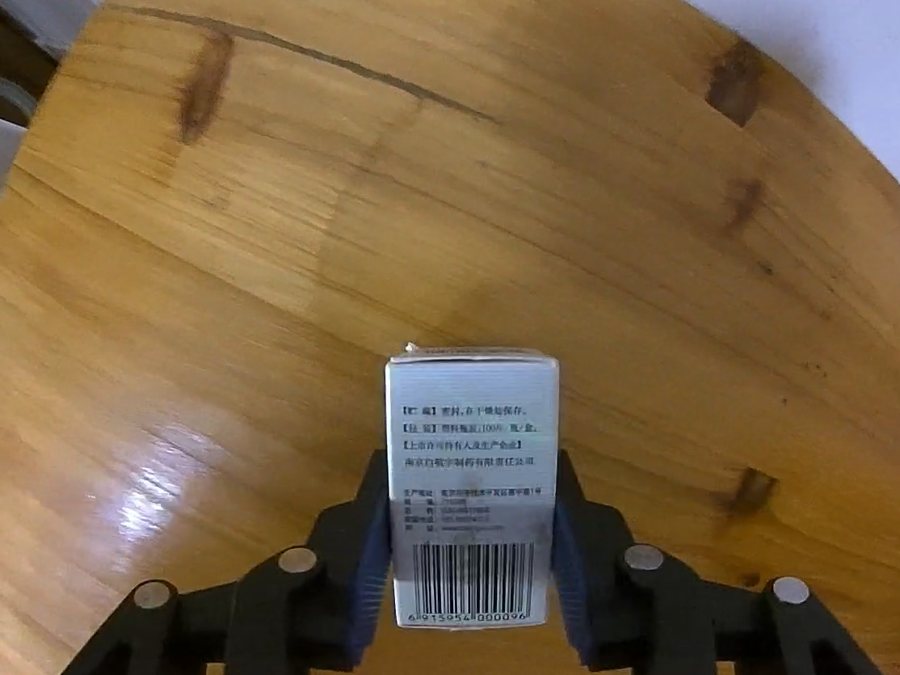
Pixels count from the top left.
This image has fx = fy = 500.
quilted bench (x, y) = No quilted bench in this image.
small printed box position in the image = (471,486)
